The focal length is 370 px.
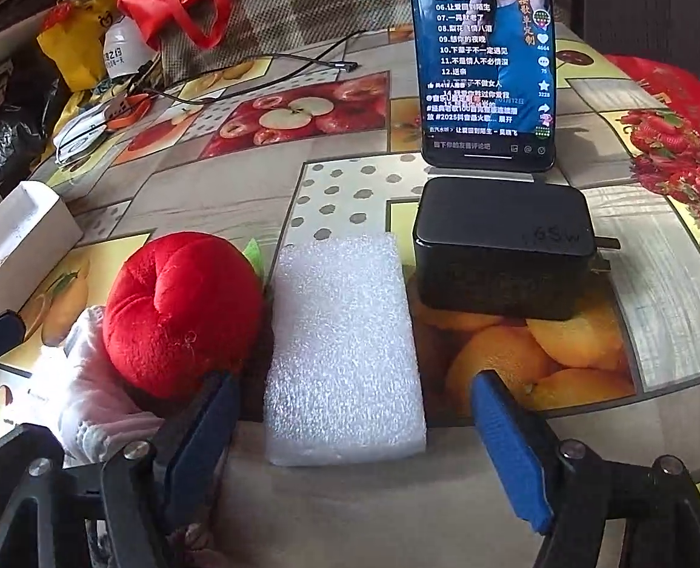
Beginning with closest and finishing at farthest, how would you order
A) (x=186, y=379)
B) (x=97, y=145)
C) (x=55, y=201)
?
(x=186, y=379), (x=55, y=201), (x=97, y=145)

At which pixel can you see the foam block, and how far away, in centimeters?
(344, 349), 12.0 centimeters

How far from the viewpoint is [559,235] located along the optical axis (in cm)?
11.2

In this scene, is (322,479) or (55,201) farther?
(55,201)

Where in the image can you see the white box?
(19, 233)

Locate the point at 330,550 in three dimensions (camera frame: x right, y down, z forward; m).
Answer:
(-0.007, 0.084, 0.096)

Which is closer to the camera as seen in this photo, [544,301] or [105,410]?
[105,410]

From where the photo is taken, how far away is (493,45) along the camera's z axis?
14.6cm

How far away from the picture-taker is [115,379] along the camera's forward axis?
117mm

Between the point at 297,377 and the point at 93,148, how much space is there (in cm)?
54.5

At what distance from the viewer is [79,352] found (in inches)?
4.71

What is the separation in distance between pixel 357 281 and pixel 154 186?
234mm

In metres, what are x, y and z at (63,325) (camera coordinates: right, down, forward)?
(-0.189, 0.029, 0.193)

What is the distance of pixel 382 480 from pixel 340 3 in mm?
628

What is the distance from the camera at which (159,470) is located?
6.5 cm

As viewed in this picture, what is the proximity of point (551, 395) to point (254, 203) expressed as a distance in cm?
19.1

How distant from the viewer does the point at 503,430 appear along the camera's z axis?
0.082 metres

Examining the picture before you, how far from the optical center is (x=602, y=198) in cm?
16.0

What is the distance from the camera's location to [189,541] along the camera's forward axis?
0.307 feet
